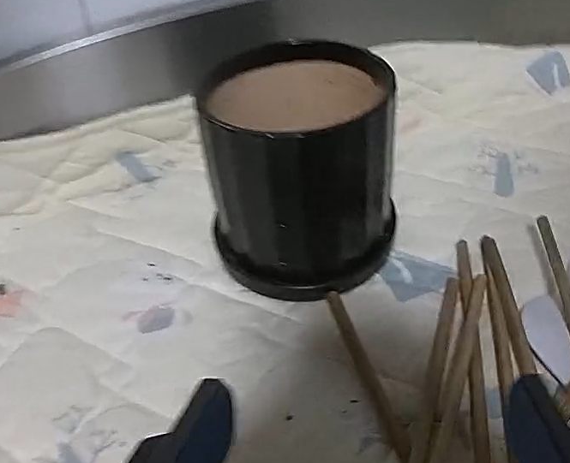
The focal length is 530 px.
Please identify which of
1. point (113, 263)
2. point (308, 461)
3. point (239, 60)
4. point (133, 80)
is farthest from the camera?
point (133, 80)

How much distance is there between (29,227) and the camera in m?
0.363

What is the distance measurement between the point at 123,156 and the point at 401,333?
0.239 m

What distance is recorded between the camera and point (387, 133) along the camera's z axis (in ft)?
0.826

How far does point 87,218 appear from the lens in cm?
36.2

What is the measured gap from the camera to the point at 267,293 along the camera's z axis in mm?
298

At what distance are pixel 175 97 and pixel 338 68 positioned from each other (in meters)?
0.138

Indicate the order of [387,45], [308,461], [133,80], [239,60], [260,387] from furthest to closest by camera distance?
1. [387,45]
2. [133,80]
3. [239,60]
4. [260,387]
5. [308,461]

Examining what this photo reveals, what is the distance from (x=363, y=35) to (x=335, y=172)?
0.195 meters

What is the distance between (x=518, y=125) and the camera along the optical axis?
0.392 m

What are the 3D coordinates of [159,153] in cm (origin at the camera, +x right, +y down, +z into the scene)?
(-9.5, -5.8, 38.9)

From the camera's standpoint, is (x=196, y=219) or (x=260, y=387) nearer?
(x=260, y=387)

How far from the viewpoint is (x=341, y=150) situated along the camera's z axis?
0.235m

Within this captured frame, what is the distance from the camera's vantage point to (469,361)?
9.98 inches

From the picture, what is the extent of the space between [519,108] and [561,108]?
4.1cm

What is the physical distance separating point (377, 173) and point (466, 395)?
0.396ft

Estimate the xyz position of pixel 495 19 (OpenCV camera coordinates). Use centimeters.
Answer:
(17.8, -18.9, 40.9)

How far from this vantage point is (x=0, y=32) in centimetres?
32.4

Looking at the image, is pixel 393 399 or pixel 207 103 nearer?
pixel 393 399

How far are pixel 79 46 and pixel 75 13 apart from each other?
0.032 m

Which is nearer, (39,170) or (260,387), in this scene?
(260,387)

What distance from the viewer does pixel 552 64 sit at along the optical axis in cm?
41.0

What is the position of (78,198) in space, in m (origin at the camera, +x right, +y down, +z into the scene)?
(-0.157, -0.025, 0.377)
